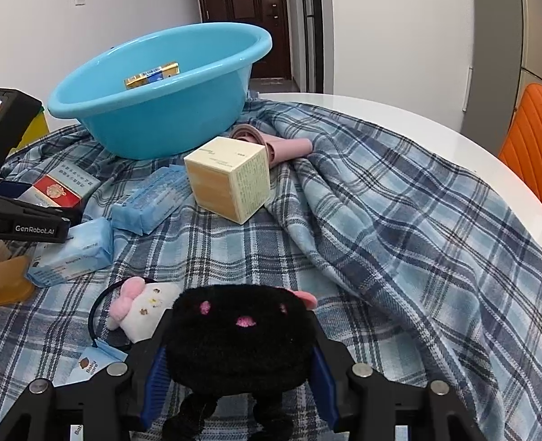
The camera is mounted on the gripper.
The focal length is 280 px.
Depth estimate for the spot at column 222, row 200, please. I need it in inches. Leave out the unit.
8.4

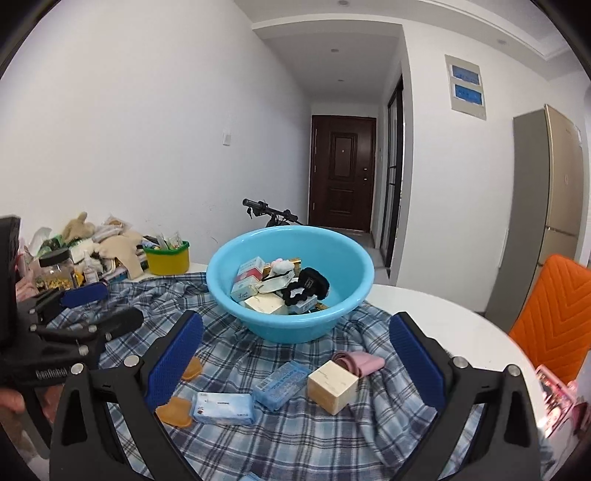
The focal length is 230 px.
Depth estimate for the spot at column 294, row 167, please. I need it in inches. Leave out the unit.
122.8

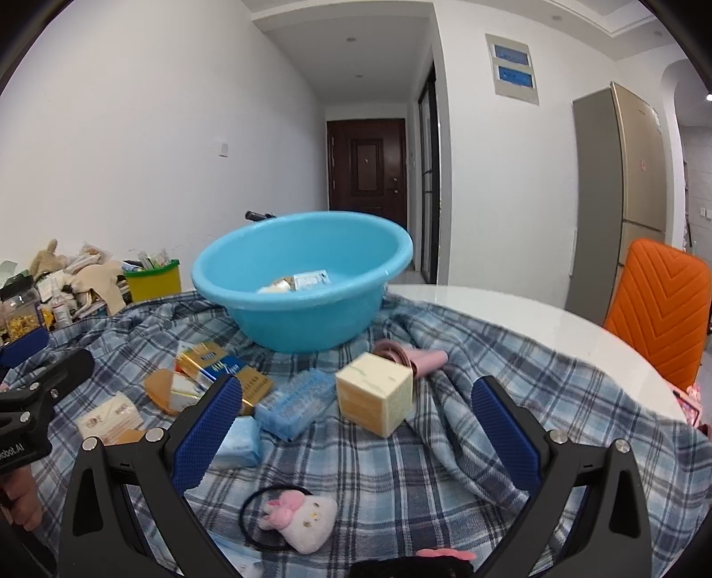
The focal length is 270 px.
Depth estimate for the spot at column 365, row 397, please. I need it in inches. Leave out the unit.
8.1

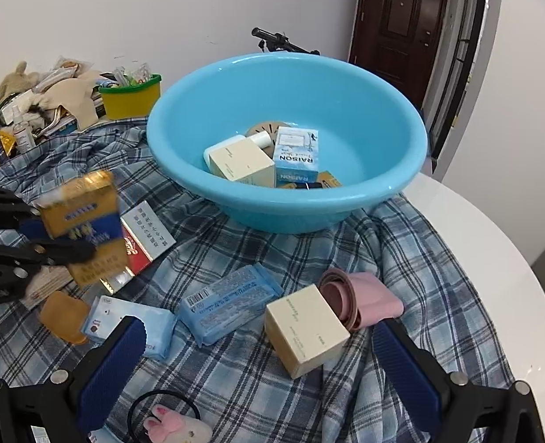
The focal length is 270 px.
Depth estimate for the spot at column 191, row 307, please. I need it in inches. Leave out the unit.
8.2

